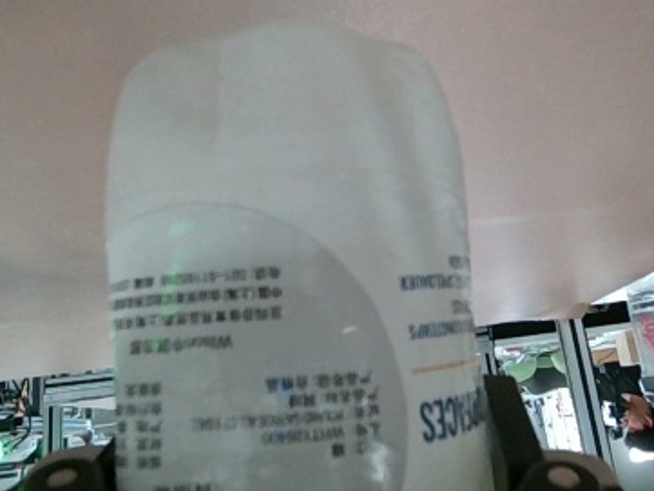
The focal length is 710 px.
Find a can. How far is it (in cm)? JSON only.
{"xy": [281, 321], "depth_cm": 10.2}
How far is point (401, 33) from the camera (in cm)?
28.4
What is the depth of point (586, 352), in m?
1.313
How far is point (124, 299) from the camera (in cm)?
10.7
